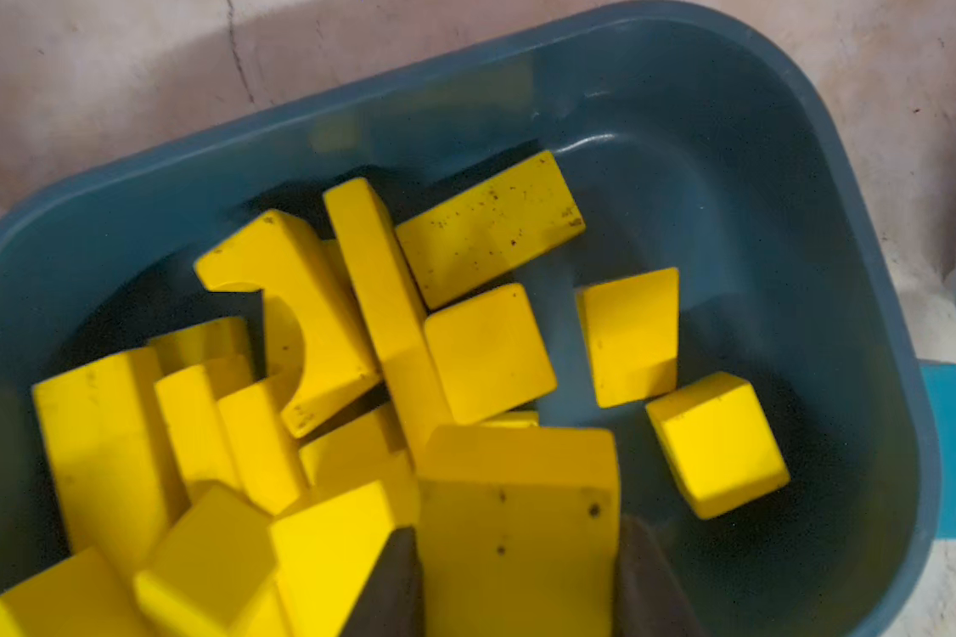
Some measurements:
Query: Is it true that the sorted yellow blocks is closer to the camera than the yellow bar?
Result: no
Query: Which way, left or right, should you tell someone standing in front of the camera and facing it to turn so the teal tub @ (705, 143) is straight ahead?
Result: left
Query: Looking from the bottom of the picture upward, is the sorted yellow blocks seen earlier than the yellow bar?
Result: no
Query: If a depth image from this camera shows near things brighter, would the sorted yellow blocks appear darker than the yellow bar?
Result: yes
